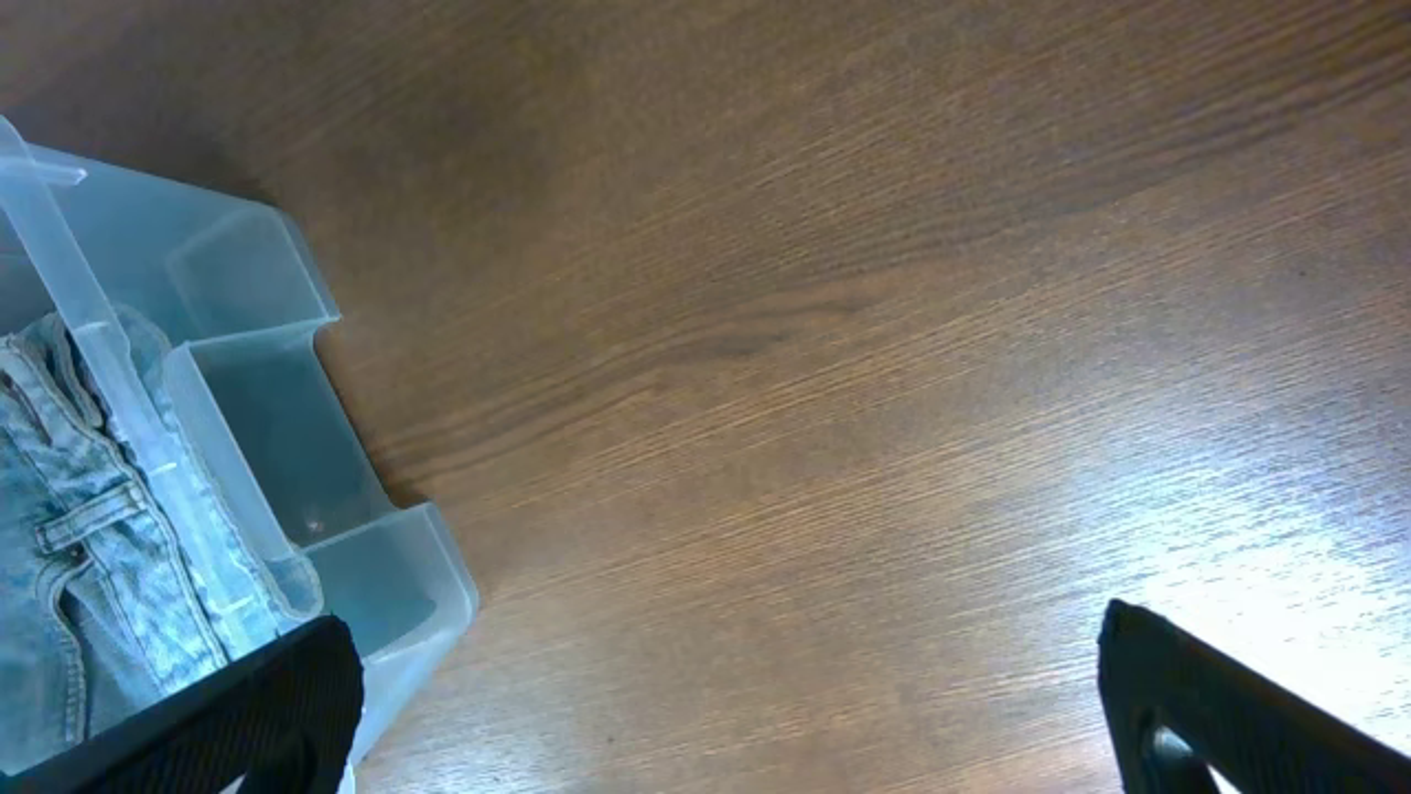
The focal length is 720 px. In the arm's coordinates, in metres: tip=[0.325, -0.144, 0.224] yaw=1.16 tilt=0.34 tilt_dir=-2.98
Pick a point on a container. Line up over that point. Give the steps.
Container: at (128, 239)
Going straight down, the gripper lands at: (799, 399)
Error right in the picture ≈ -0.290 m
Error up in the picture ≈ 0.069 m
Picture right, in the arm's axes = (cos(yaw), sin(yaw)) = (cos(1.16), sin(1.16)) = (0.399, 0.917)
Picture up, in the arm's axes = (-sin(yaw), cos(yaw)) = (-0.917, 0.399)
Move = error right × picture right + error up × picture up = -0.290 × (0.399, 0.917) + 0.069 × (-0.917, 0.399) = (-0.179, -0.238) m
New position = tip + move = (0.325, -0.144) + (-0.179, -0.238) = (0.146, -0.382) m
Distance to move = √((-0.179)² + (-0.238)²) = 0.298 m
Already lined up (within 0.02 m)? 0.298 ≥ 0.02, so no
